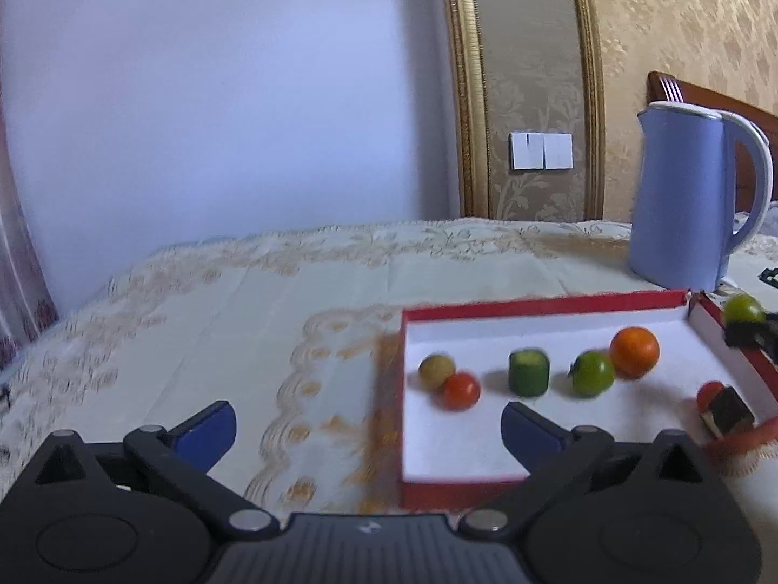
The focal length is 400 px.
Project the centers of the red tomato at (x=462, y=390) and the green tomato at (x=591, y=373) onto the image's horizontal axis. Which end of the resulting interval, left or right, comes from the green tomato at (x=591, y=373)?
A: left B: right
B: right
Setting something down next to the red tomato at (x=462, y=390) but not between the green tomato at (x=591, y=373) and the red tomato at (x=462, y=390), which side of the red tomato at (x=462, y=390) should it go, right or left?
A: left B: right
A: left
